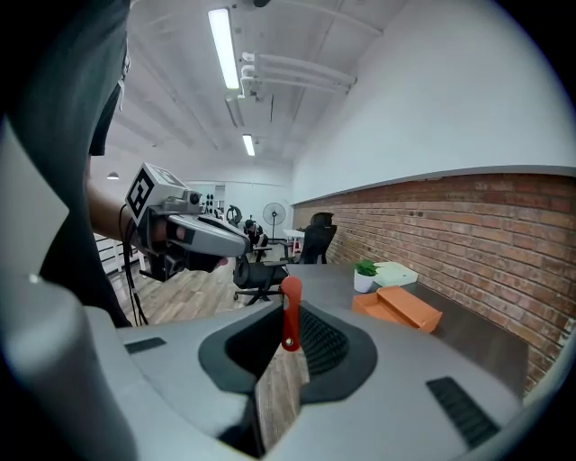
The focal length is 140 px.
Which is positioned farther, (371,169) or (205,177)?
(205,177)

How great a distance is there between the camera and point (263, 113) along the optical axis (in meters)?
1.99

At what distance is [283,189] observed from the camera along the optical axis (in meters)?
4.93

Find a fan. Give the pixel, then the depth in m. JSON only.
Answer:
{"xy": [274, 215], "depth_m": 4.972}

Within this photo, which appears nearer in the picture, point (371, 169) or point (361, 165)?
point (371, 169)

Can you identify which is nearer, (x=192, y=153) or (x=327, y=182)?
(x=327, y=182)

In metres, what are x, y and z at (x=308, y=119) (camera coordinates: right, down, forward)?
(0.411, -2.416, 2.356)

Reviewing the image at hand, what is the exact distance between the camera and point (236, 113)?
185.4 cm

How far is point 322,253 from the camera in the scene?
175.8cm

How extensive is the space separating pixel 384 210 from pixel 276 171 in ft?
14.69

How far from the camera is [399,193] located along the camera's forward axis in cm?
88.0

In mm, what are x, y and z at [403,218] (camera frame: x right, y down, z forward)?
(870, -116, 846)

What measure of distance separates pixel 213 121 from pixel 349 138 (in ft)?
10.89

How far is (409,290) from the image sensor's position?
60.2 cm

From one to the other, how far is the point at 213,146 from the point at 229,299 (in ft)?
15.78

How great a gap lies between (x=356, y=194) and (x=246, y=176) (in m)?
4.31

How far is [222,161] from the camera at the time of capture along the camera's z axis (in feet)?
14.39

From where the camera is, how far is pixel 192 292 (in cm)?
161.8
